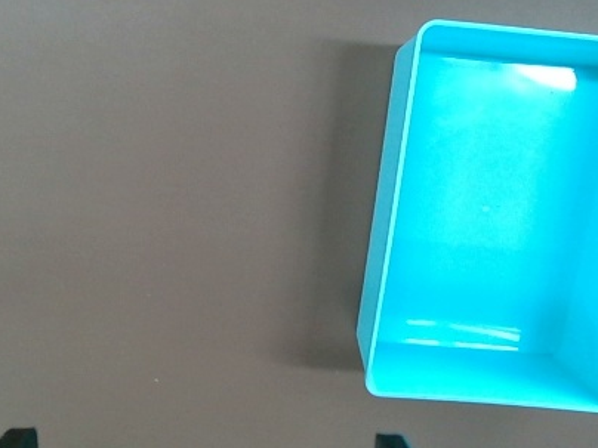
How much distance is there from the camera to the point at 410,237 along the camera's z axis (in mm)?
588

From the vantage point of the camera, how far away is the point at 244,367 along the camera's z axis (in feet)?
1.985

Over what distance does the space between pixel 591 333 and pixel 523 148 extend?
0.190 meters

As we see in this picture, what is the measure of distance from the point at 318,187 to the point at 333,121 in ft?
0.212

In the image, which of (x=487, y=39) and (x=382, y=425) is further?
(x=382, y=425)

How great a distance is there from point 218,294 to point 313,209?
0.131m

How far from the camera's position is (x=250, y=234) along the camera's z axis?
0.576 metres

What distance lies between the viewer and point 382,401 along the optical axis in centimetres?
62.7

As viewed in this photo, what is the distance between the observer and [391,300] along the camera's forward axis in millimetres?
601

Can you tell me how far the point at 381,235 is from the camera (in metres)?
0.510

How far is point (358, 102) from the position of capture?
0.559 metres

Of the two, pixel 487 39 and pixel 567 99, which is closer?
pixel 487 39

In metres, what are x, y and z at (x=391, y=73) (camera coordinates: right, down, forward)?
(0.087, -0.143, 0.556)

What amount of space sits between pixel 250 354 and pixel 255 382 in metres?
0.033

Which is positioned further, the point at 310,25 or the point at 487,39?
the point at 310,25

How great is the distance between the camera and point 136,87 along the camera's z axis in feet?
1.762

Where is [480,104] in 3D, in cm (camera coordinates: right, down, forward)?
(17.2, -11.4, 56.6)

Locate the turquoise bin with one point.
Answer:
(394, 222)
